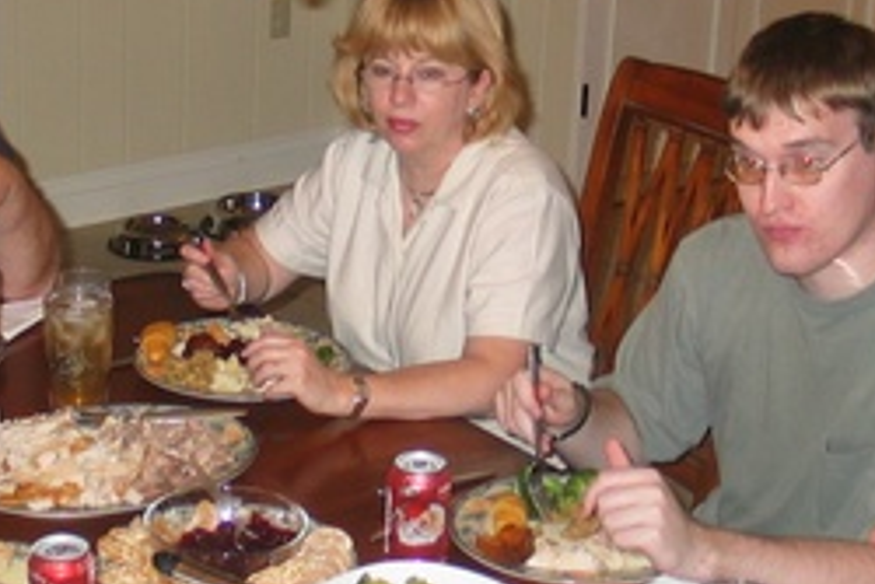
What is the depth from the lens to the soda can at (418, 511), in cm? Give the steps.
Edges: (420, 449), (416, 559)
Real size across the view ≈ 11.6 cm
Apparent size = √((420 - 416)² + (559 - 449)²) = 110 px
Focal length ≈ 1990 px
Depth = focal length · real size / apparent size = 1990 · 11.6 / 110 = 209.9 cm
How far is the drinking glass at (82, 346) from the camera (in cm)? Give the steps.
Edges: (78, 267), (78, 408)
Real size across the view ≈ 17.4 cm
Apparent size = 408 - 267 = 141 px
Depth = focal length · real size / apparent size = 1990 · 17.4 / 141 = 245.6 cm
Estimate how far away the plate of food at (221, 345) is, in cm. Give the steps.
Edges: (135, 364), (345, 356)
Real size across the view ≈ 27.4 cm
Apparent size = √((345 - 135)² + (364 - 356)²) = 210 px
Depth = focal length · real size / apparent size = 1990 · 27.4 / 210 = 259.6 cm
